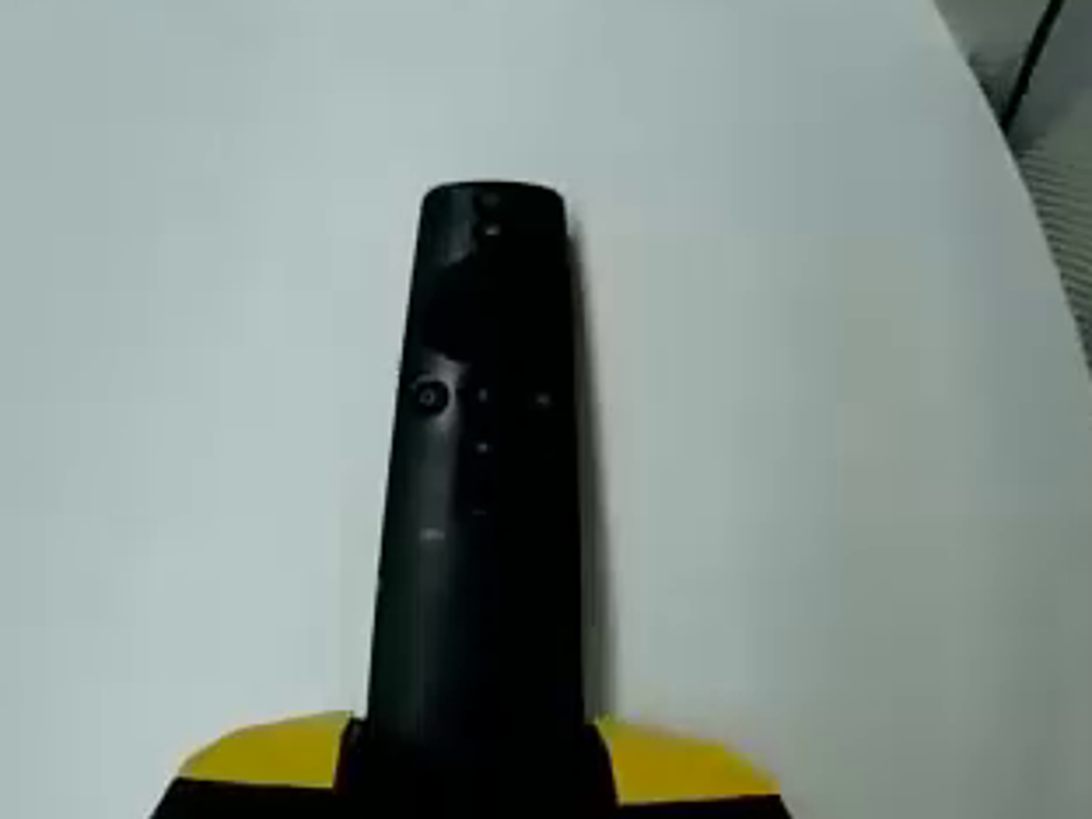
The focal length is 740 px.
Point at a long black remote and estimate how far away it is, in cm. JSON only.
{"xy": [470, 747], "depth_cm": 10.7}
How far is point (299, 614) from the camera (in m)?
0.149
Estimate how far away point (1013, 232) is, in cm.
18.7
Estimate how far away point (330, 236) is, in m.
0.206
